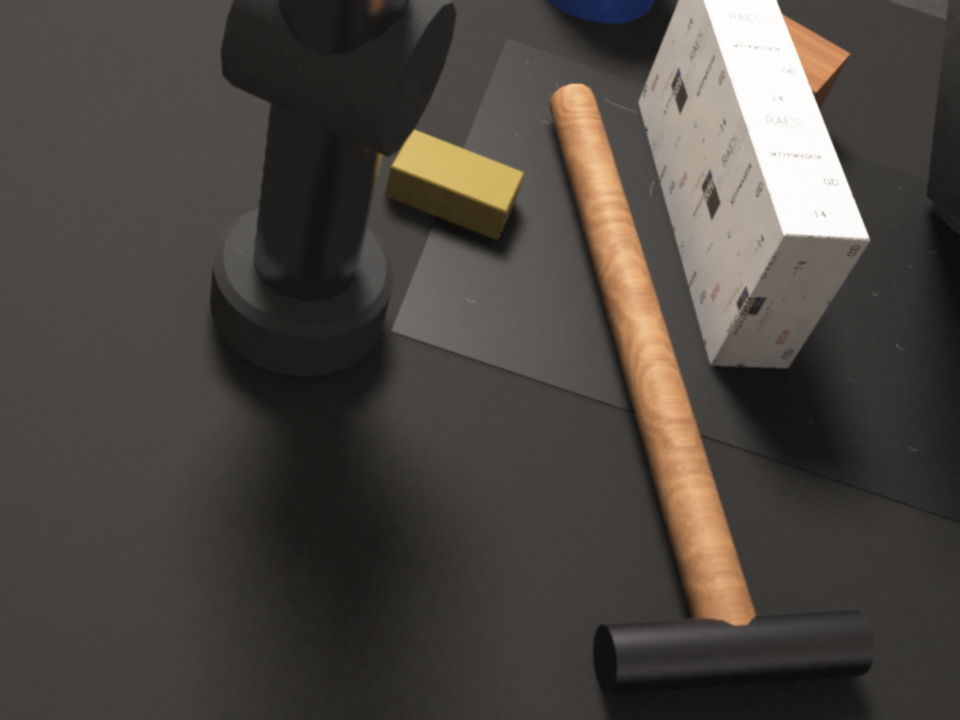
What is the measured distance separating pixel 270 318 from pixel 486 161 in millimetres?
161

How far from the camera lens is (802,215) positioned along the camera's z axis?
57.4 cm

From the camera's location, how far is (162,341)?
579mm

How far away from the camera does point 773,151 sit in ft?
1.96

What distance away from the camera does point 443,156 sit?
2.153ft

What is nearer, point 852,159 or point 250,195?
point 250,195

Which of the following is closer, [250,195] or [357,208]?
[357,208]

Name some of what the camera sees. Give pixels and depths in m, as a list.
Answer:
- box [454,184]: 0.646 m

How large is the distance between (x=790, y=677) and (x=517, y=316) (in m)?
0.21

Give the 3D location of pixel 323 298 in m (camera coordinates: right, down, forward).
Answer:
(-0.067, -0.026, 0.566)

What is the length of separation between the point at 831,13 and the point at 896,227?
0.620 ft

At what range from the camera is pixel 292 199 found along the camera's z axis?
51.9cm

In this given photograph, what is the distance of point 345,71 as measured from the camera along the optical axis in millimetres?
457

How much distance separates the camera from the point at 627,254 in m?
0.64

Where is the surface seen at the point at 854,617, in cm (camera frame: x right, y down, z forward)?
(15.2, 10.4, 53.6)

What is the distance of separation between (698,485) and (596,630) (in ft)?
0.26

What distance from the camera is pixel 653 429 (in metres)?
0.58
